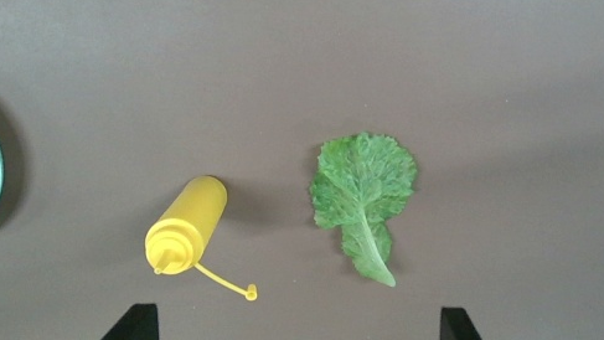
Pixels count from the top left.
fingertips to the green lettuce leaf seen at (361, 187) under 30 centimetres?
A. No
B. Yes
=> A.
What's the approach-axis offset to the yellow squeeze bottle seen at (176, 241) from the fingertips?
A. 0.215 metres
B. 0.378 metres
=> A.
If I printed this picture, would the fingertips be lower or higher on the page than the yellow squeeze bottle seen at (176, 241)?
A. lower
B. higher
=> A.
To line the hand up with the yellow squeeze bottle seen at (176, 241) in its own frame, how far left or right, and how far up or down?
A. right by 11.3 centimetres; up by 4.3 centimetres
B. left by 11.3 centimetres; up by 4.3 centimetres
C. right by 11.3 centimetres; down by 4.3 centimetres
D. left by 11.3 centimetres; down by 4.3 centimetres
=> D.
